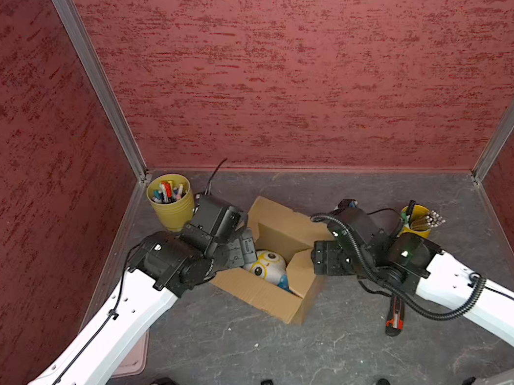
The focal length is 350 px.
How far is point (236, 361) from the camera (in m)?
0.839
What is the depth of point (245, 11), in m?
0.844
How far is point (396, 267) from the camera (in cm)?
50.8
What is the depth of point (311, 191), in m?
1.175
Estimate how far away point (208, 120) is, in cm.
109.9
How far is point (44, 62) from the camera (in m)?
0.791
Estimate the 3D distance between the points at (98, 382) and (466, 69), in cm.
106.3
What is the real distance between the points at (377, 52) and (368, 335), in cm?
72.7
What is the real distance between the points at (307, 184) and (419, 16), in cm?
58.1
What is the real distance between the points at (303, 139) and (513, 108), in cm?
63.0
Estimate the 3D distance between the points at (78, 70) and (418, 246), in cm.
93.9
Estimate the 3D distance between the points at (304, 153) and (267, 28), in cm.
43.7
